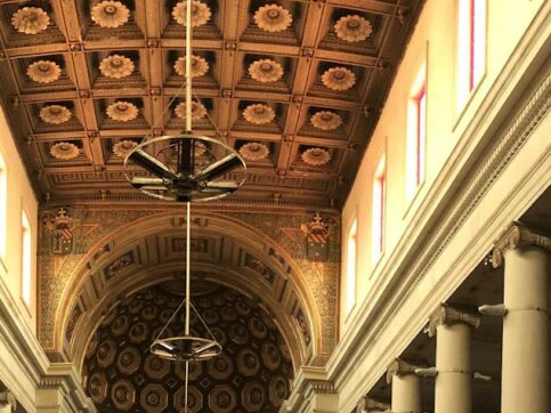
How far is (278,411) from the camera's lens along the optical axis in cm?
3707

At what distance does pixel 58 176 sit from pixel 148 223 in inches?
86.3

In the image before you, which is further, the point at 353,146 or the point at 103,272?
the point at 103,272

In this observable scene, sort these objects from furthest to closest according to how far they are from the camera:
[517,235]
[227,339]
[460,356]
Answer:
1. [227,339]
2. [460,356]
3. [517,235]

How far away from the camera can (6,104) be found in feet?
83.0

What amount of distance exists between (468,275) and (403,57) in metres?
6.42

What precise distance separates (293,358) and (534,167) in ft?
65.1

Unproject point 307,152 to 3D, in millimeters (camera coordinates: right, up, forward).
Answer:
(583, 994, 27978)

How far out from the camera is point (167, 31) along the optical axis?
23209 millimetres

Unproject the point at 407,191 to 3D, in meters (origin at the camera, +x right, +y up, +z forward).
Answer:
(1.89, 0.22, 21.96)

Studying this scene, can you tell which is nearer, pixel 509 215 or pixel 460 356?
pixel 509 215

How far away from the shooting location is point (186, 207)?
96.5 ft

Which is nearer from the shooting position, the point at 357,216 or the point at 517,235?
the point at 517,235

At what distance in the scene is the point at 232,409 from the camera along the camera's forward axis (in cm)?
4033

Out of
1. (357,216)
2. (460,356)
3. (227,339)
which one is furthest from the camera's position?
(227,339)

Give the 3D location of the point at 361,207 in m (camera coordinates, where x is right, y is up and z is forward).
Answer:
(1.52, -0.01, 27.34)

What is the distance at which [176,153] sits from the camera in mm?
20489

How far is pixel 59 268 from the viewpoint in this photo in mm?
30140

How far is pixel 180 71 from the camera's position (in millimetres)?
24658

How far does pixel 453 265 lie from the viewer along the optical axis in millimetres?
18249

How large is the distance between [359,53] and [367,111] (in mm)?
2120

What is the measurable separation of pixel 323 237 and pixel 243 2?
29.0 ft

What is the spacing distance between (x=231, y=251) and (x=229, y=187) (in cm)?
1529
